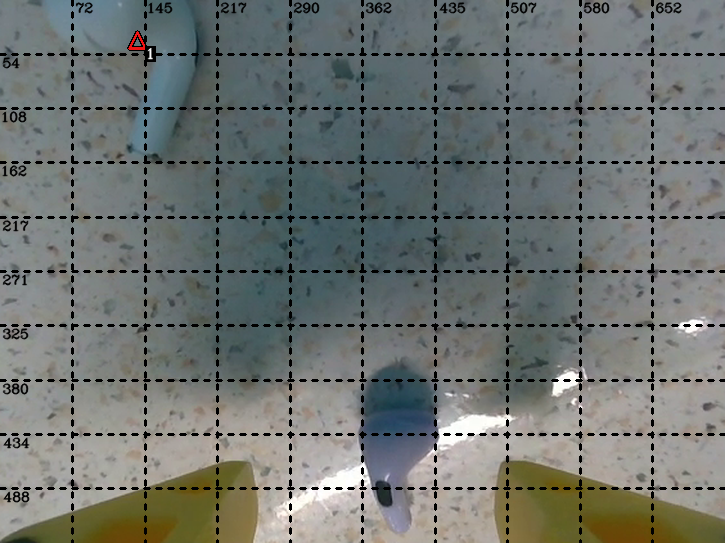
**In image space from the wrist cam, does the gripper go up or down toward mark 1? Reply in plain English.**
Go up to aim at mark 1.

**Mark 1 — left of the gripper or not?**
Yes.

